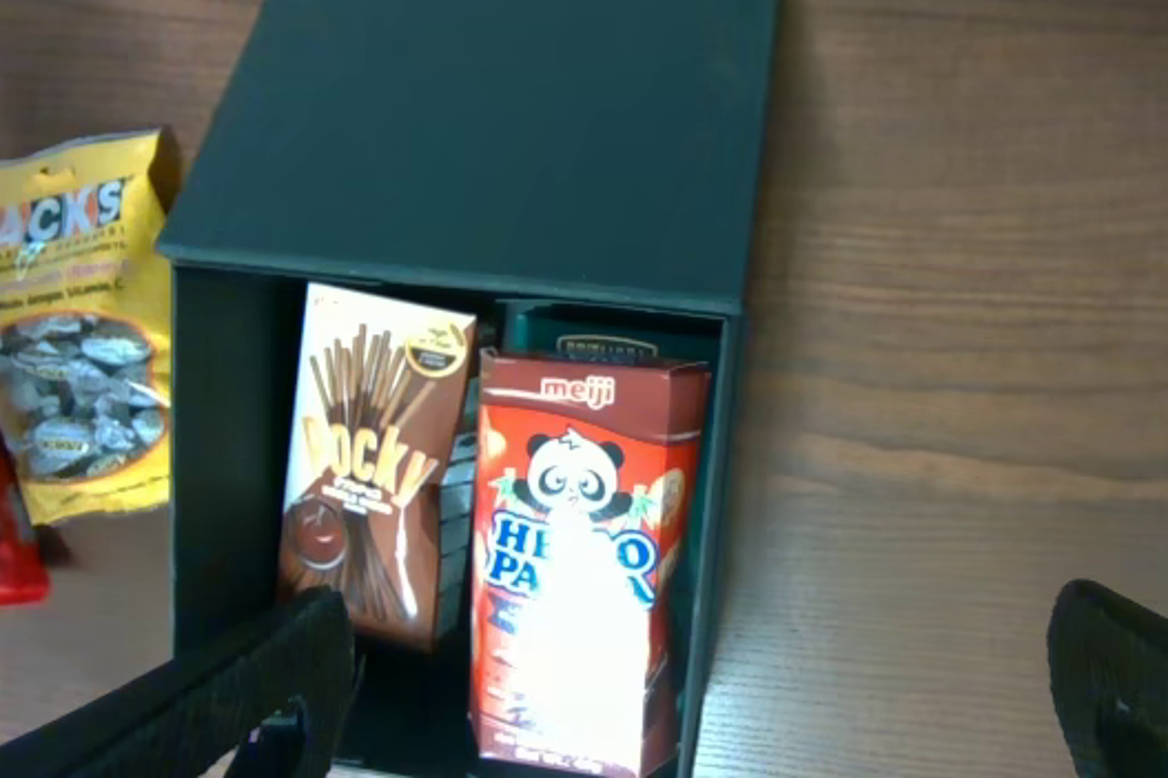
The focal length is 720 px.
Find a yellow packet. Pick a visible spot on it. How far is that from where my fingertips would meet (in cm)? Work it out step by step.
Where the fingertips would meet: at (687, 640), depth ≈ 9.5 cm
Yellow packet: at (78, 198), depth ≈ 31.4 cm
Forward = object depth - fingertip depth = 31.4 - 9.5 = 21.9 cm
Right of the fingertips ≈ -26.9 cm
Down from the fingertips ≈ -11.3 cm
Total distance = sqrt(forward^2 + right^2 + down^2) = sqrt(21.9^2 + (-26.9)^2 + (-11.3)^2) = 36.5 cm
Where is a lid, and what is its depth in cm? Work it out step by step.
Position in the image: (486, 136)
Edges: (224, 98), (758, 147)
Size in pixels = sqrt((758 - 224)^2 + (147 - 98)^2) = 536 px
Real size ≈ 19.7 cm
Distance from the camera = focal length * real size / size in pixels = 720 * 19.7 / 536 = 26.5 cm
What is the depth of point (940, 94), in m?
0.29
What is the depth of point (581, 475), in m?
0.23
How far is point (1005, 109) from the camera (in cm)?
28.4
